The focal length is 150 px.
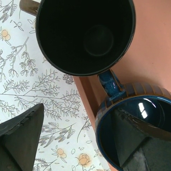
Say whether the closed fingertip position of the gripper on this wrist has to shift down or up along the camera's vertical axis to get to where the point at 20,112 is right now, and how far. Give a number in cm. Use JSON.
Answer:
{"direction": "down", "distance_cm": 2.4}

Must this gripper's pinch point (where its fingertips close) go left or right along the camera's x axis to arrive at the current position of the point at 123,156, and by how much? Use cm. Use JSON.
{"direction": "right", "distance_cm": 3.5}

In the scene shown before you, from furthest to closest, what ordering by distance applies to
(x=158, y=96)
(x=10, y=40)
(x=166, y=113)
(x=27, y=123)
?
(x=10, y=40) → (x=166, y=113) → (x=158, y=96) → (x=27, y=123)

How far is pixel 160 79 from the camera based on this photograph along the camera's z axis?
0.179 meters

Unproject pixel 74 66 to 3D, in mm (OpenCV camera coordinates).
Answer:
(-9, -14, 119)

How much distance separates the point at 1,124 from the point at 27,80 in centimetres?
15.1

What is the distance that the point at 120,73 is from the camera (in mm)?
187

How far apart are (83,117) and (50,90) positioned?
0.063 meters

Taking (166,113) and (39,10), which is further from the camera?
(166,113)

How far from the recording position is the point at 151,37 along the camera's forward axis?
174mm

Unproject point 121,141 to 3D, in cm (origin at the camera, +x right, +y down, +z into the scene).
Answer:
(2.6, 4.1, 11.1)

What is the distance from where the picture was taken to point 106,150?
0.141m

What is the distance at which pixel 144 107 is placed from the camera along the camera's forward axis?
0.177 m

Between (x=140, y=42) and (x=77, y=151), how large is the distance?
0.578 ft

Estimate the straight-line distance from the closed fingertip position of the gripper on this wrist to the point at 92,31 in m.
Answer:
0.088

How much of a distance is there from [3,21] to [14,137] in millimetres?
210

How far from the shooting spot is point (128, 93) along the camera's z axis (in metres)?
0.133

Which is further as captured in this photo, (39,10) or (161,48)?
(161,48)

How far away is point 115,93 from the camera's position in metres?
0.134

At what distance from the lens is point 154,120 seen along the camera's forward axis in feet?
0.579

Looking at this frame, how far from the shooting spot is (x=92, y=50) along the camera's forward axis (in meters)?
0.181

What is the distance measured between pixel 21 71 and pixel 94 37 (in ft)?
0.412

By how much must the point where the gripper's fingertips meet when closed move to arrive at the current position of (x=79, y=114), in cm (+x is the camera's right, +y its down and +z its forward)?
(0.0, 2.2, 7.4)

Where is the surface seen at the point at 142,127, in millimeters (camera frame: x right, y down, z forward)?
(32, 24, 89)

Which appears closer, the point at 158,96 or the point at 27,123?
the point at 27,123

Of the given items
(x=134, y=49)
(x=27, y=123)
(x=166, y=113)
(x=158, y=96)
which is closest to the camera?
(x=27, y=123)

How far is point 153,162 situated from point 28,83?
0.208m
